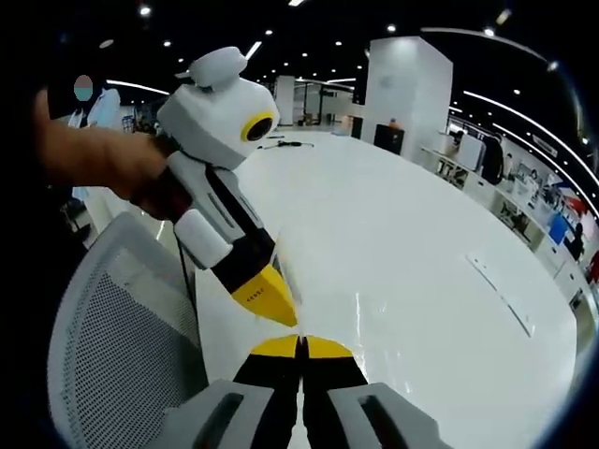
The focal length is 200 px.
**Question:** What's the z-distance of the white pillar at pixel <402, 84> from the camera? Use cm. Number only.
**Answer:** 163.5

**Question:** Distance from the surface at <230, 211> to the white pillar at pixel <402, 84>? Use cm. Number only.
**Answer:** 277.6

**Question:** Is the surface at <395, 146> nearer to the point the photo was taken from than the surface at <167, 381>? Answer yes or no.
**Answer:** No.

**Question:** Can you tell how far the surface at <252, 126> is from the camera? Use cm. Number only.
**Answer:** 10.8

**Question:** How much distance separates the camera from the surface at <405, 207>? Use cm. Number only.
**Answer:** 53.4

